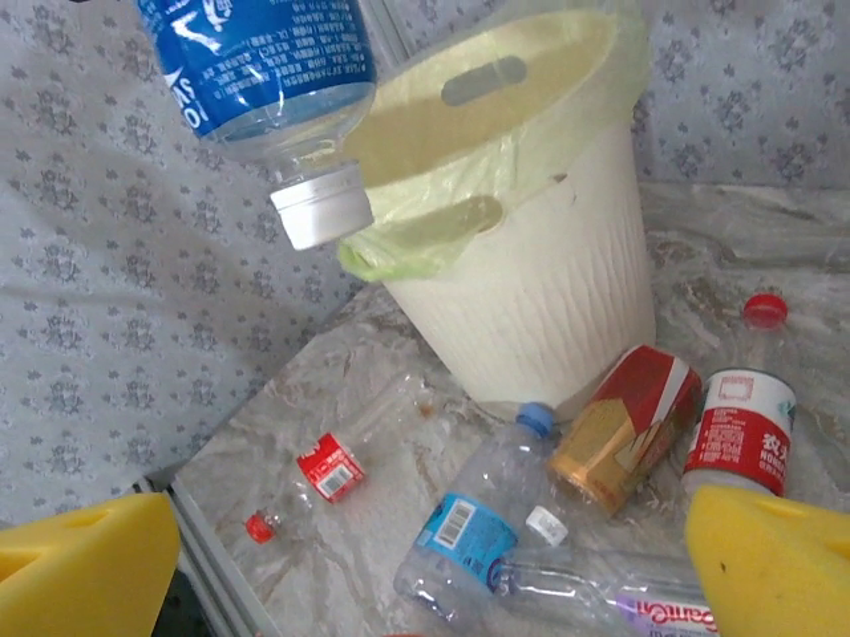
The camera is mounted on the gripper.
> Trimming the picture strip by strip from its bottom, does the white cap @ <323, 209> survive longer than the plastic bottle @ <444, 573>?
Yes.
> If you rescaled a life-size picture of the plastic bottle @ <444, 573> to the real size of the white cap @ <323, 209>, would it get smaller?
Yes.
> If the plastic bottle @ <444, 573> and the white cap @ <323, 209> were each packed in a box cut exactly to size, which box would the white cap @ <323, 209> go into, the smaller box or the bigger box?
The smaller box.
